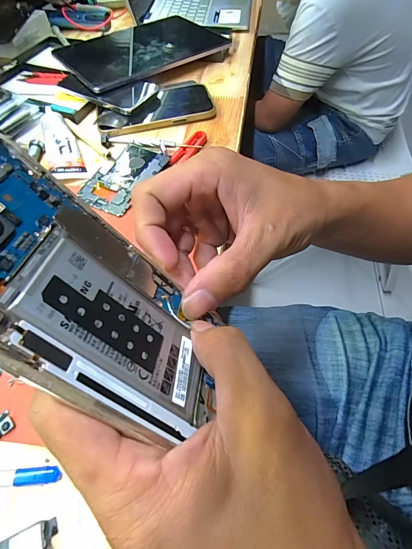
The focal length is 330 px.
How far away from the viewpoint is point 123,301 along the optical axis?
138mm

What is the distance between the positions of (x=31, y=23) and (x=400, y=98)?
742 mm

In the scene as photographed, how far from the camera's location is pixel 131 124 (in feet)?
1.401

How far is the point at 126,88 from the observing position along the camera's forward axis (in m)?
0.439

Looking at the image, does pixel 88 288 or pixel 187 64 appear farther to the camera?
pixel 187 64

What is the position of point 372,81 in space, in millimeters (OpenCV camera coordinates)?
(332, -385, 617)

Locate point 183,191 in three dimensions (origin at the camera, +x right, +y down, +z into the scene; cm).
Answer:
(-1.2, -4.5, 17.1)

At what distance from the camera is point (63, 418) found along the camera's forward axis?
0.110 m

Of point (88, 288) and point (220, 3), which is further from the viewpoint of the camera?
point (220, 3)

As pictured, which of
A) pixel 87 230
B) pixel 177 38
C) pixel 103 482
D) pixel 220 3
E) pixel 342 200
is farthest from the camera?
pixel 220 3

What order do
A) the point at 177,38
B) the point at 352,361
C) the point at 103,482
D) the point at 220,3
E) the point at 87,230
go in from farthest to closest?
the point at 220,3, the point at 177,38, the point at 352,361, the point at 87,230, the point at 103,482

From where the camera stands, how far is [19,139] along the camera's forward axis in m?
0.410

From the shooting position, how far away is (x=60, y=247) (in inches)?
4.88

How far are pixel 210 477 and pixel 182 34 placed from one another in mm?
638

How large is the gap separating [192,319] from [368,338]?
0.311 m

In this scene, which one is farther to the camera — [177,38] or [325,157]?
[325,157]

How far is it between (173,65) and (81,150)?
0.202 m

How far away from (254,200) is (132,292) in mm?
81

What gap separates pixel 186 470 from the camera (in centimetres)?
11.7

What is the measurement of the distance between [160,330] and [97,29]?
0.708 metres

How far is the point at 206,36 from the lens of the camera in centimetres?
53.1

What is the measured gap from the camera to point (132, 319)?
0.139 m

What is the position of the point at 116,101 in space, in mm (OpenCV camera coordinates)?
(-124, -239, 427)
